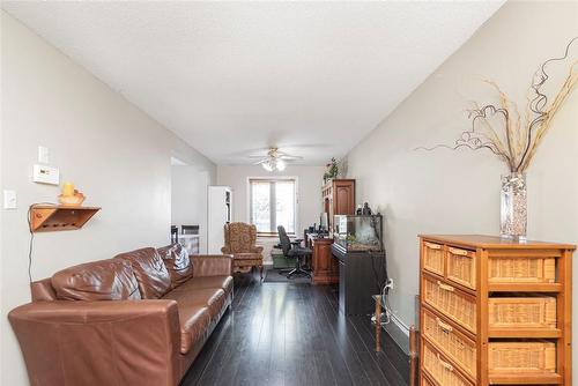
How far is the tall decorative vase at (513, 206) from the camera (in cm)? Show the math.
Endpoints: (513, 173), (513, 239)
Physical span ≈ 33.7 cm
Apparent span = 239 - 173 = 66 px
Focal length ≈ 320 px
Depth = focal length * physical span / apparent span = 320 * 33.7 / 66 = 163.4 cm
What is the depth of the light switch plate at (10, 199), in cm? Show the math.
Endpoints: (10, 190), (10, 209)
Physical span ≈ 11.3 cm
Apparent span = 209 - 190 = 19 px
Depth = focal length * physical span / apparent span = 320 * 11.3 / 19 = 190.3 cm
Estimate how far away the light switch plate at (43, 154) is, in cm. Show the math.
Endpoints: (43, 146), (43, 163)
Physical span ≈ 11.6 cm
Apparent span = 163 - 146 = 17 px
Depth = focal length * physical span / apparent span = 320 * 11.6 / 17 = 218.4 cm
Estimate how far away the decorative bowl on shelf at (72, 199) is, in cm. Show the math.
Endpoints: (58, 198), (85, 198)
Physical span ≈ 18.8 cm
Apparent span = 85 - 58 = 27 px
Depth = focal length * physical span / apparent span = 320 * 18.8 / 27 = 222.8 cm
